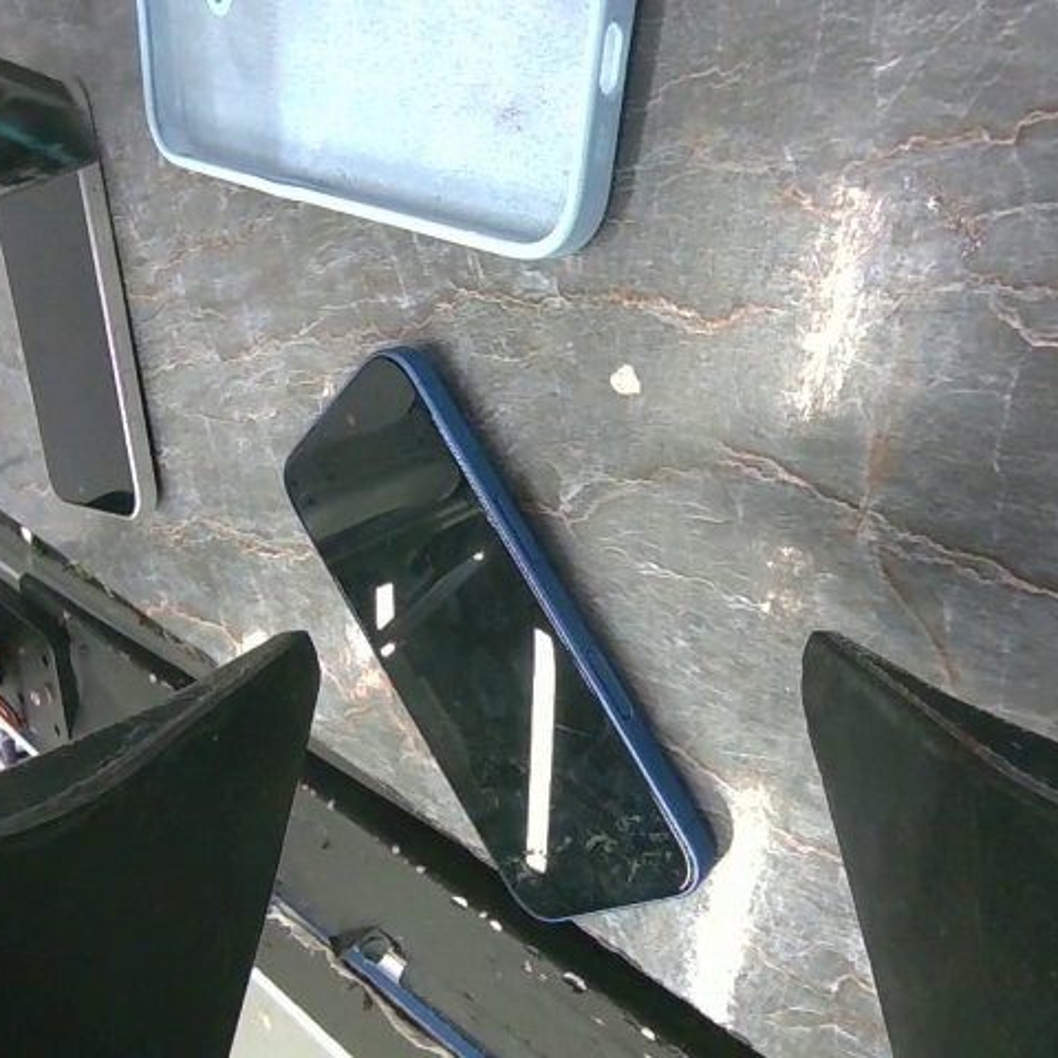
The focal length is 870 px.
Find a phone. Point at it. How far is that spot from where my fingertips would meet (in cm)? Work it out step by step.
Where the fingertips would meet: pixel (557, 652), depth: about 14.9 cm
Phone: pixel (576, 803), depth: about 20.9 cm
Forward = object depth - fingertip depth = 20.9 - 14.9 = 6.0 cm
Right of the fingertips: about 0.4 cm
Down from the fingertips: about 4.5 cm
Total distance = sqrt(forward^2 + right^2 + down^2) = sqrt(6.0^2 + 0.4^2 + 4.5^2) = 7.5 cm
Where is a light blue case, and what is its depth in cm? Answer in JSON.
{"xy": [457, 122], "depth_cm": 18.6}
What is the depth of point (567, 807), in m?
0.212
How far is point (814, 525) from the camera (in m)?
0.161
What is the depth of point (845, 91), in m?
0.138
